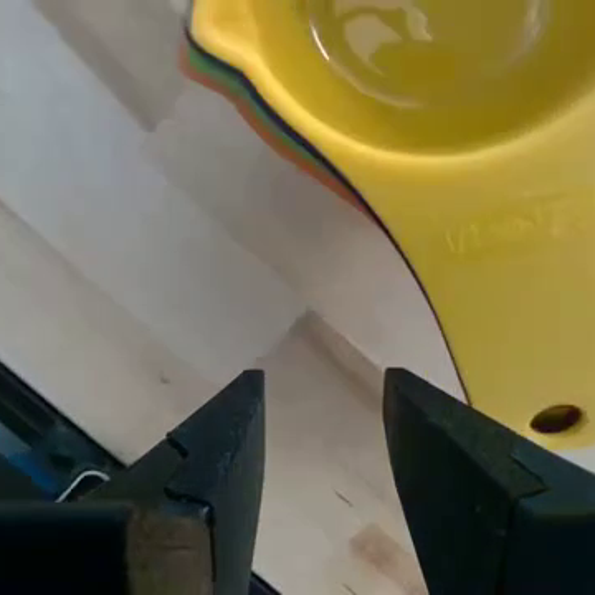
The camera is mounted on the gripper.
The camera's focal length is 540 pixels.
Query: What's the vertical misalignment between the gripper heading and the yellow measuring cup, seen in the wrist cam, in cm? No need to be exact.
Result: 5 centimetres up
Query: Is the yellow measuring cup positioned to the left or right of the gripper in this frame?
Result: right
